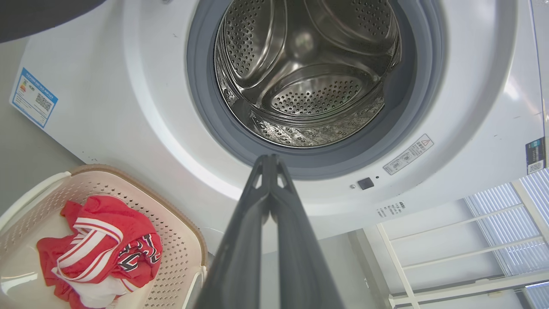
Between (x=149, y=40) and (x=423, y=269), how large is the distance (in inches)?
88.36

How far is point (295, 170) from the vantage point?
387mm

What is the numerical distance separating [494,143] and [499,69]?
10.8cm

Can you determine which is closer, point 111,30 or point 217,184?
point 111,30

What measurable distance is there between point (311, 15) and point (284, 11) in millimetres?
73

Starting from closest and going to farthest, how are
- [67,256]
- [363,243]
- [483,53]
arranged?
[483,53]
[67,256]
[363,243]

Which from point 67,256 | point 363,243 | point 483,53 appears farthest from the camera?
point 363,243

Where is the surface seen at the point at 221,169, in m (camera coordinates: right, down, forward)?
(-0.101, 0.040, 0.411)

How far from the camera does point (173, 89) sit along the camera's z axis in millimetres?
329

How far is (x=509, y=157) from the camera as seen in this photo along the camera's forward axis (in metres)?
0.292

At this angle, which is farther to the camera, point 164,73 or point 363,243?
point 363,243

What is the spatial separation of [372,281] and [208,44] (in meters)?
1.776

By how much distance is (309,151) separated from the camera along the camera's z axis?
425mm

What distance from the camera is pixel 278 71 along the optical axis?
2.189 ft

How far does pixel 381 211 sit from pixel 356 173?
0.303ft

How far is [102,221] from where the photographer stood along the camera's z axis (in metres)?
0.351

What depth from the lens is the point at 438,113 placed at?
0.291 metres

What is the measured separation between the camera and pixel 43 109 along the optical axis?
14.30 inches

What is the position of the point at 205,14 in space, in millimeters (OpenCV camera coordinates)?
(-85, -168, 263)

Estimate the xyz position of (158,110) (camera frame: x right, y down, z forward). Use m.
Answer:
(-0.192, -0.064, 0.352)

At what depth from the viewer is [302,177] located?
0.392 meters

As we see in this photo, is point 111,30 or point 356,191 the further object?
point 356,191

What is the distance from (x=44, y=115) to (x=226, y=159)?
345mm
